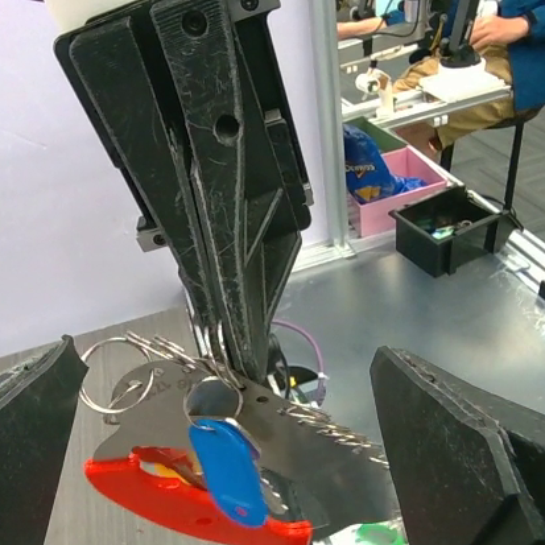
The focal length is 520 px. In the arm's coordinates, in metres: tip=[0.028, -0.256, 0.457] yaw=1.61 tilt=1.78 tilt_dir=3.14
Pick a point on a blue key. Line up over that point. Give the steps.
Blue key: at (226, 454)
Going straight down, the gripper lands at: (237, 391)
Error right in the picture ≈ -0.007 m
Error up in the picture ≈ -0.010 m
Picture right, in the arm's axes = (cos(yaw), sin(yaw)) = (cos(1.61), sin(1.61)) = (-0.039, 0.999)
Picture up, in the arm's axes = (-sin(yaw), cos(yaw)) = (-0.999, -0.039)
Move = error right · picture right + error up · picture up = -0.007 · (-0.039, 0.999) + (-0.010) · (-0.999, -0.039) = (0.010, -0.007) m
Target = tip + move = (0.028, -0.256) + (0.010, -0.007) = (0.038, -0.263) m
Distance to move = √(0.010² + (-0.007)²) = 0.012 m
Lined up before moving (within 0.02 m)? 0.012 < 0.02, so yes
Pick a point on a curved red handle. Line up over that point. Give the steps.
Curved red handle: at (166, 503)
Going straight down, the gripper lands at: (237, 391)
Error right in the picture ≈ -0.036 m
Error up in the picture ≈ -0.004 m
Picture right, in the arm's axes = (cos(yaw), sin(yaw)) = (cos(1.61), sin(1.61)) = (-0.039, 0.999)
Picture up, in the arm's axes = (-sin(yaw), cos(yaw)) = (-0.999, -0.039)
Move = error right · picture right + error up · picture up = -0.036 · (-0.039, 0.999) + (-0.004) · (-0.999, -0.039) = (0.005, -0.036) m
Target = tip + move = (0.028, -0.256) + (0.005, -0.036) = (0.033, -0.292) m
Distance to move = √(0.005² + (-0.036)²) = 0.036 m
Lined up before moving (within 0.02 m)? 0.036 ≥ 0.02, so no
